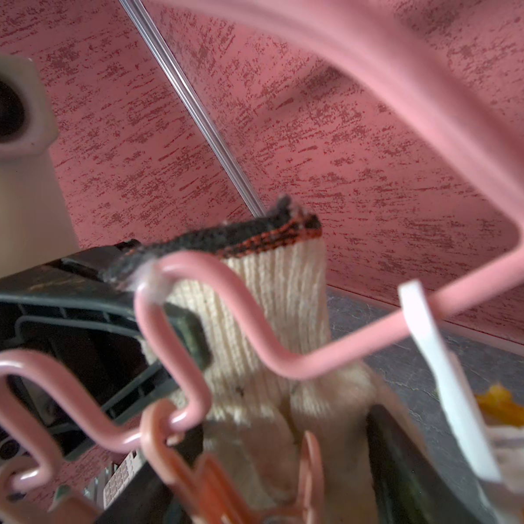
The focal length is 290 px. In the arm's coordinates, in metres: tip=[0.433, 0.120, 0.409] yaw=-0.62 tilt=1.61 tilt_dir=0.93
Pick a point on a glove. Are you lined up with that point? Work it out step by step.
Glove: at (277, 290)
Spot straight below the gripper: (285, 423)
Gap right in the picture ~ 0.021 m, ignoring height (the point only appears left of the landing spot because of the viewpoint)
Gap up in the picture ~ 0.000 m
Picture right, in the arm's axes = (cos(yaw), sin(yaw)) = (cos(-0.62), sin(-0.62)) = (0.814, -0.581)
Picture up, in the arm's axes = (-sin(yaw), cos(yaw)) = (0.581, 0.814)
Move = gap right * picture right + gap up * picture up = 0.021 * (0.814, -0.581) + 0.000 * (0.581, 0.814) = (0.017, -0.012) m
Goal = tip + move = (0.433, 0.120) + (0.017, -0.012) = (0.450, 0.108) m
Distance to move = sqrt(0.017**2 + (-0.012)**2) = 0.021 m
Lined up (within 0.02 m)? 0.021 >= 0.02, so no
